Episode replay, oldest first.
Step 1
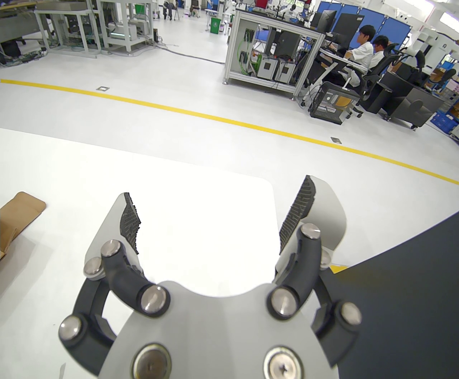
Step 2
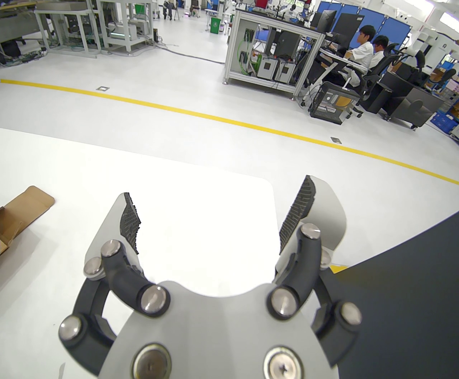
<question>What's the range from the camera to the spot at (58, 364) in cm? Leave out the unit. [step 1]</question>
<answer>19</answer>
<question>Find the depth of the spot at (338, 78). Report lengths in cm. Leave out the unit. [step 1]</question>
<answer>232</answer>
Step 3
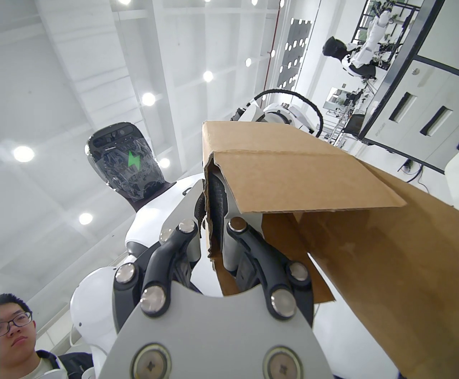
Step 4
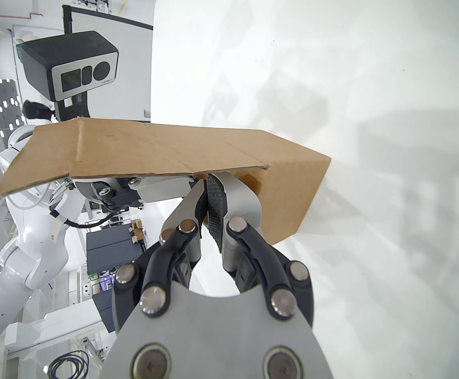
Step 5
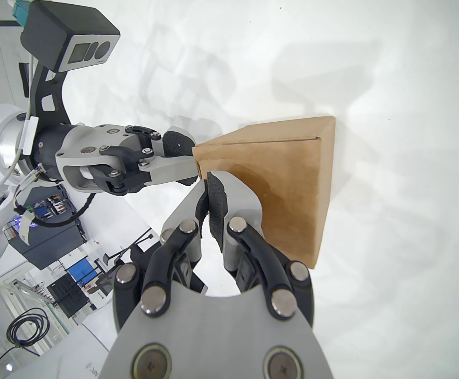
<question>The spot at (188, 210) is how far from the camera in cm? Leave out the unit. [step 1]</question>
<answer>36</answer>
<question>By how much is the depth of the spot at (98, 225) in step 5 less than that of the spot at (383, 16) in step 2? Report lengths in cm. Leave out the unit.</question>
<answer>86</answer>
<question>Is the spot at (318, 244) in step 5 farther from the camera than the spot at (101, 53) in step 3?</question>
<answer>Nope</answer>
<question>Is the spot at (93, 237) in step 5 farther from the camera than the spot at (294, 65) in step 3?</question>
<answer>Nope</answer>
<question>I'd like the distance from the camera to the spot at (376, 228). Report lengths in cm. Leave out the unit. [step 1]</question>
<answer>128</answer>
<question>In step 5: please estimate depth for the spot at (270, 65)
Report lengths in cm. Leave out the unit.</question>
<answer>14</answer>
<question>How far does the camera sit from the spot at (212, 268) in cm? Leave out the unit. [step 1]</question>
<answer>29</answer>
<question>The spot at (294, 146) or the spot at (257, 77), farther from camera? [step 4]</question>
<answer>spot at (257, 77)</answer>
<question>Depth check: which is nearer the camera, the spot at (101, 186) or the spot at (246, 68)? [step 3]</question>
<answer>spot at (101, 186)</answer>
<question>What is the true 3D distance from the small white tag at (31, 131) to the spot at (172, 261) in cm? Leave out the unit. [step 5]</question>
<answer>18</answer>
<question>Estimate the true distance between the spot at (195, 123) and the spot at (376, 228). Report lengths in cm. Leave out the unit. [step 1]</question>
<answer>187</answer>
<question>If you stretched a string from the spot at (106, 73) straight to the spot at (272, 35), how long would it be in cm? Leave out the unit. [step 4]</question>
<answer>16</answer>
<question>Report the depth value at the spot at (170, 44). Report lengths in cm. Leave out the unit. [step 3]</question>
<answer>347</answer>
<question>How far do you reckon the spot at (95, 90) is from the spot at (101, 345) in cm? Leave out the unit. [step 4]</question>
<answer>620</answer>
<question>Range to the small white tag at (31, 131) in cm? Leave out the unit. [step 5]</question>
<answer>14</answer>
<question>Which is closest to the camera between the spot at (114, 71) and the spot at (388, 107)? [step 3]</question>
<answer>spot at (388, 107)</answer>
